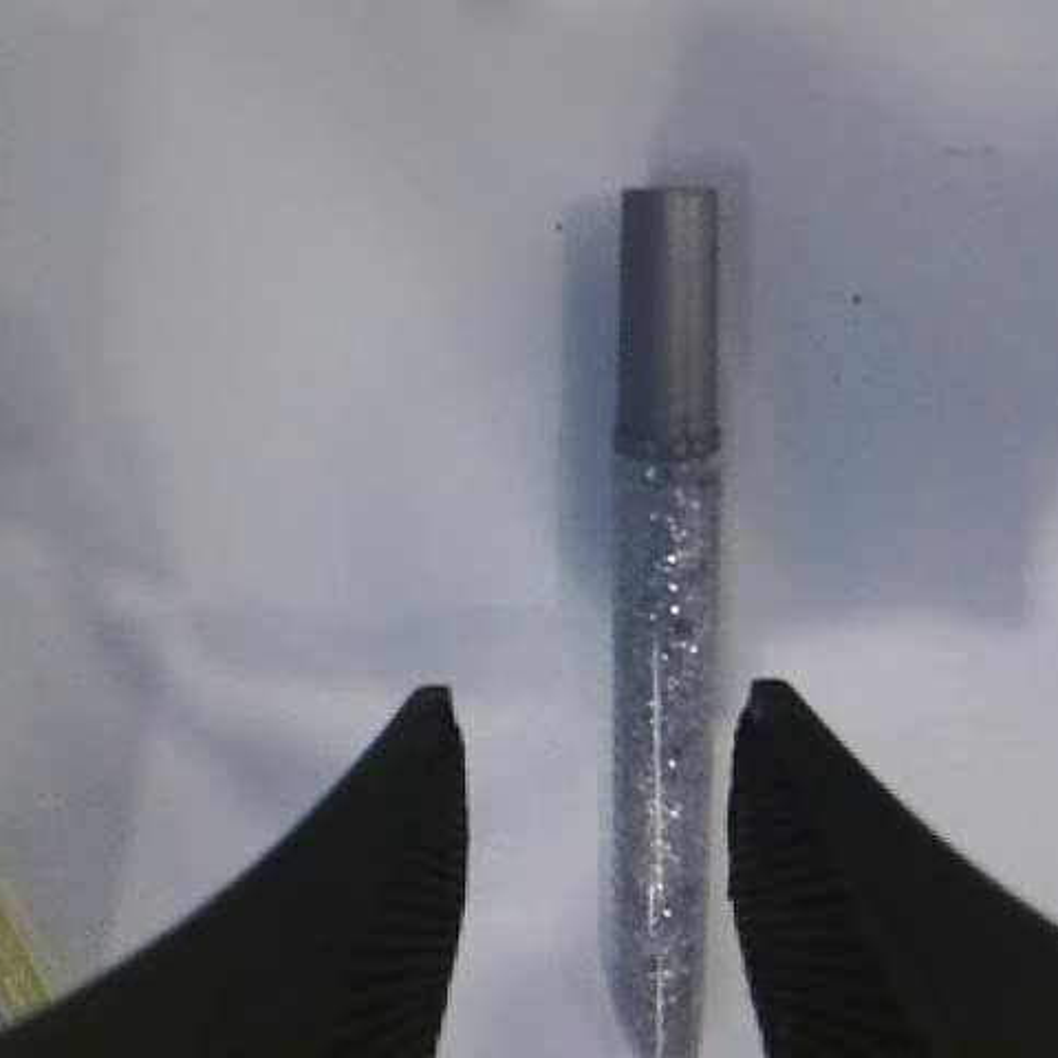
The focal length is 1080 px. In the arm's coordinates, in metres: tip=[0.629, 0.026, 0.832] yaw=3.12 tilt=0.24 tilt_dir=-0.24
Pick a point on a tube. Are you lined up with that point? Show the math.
Tube: at (662, 664)
Going straight down, the gripper lands at: (626, 624)
Error right in the image: about 0.005 m
Error up in the image: about -0.005 m
Image right, in the arm's axes = (cos(yaw), sin(yaw)) = (cos(3.12), sin(3.12)) = (-1.000, 0.022)
Image up, in the arm's axes = (-sin(yaw), cos(yaw)) = (-0.022, -1.000)
Move = error right * image right + error up * image up = 0.005 * (-1.000, 0.022) + (-0.005) * (-0.022, -1.000) = (-0.005, 0.005) m
Target = tip + move = (0.629, 0.026) + (-0.005, 0.005) = (0.624, 0.031) m
Distance to move = sqrt((-0.005)^2 + 0.005^2) = 0.007 m
Lined up (within 0.02 m)? 0.007 < 0.02, so yes
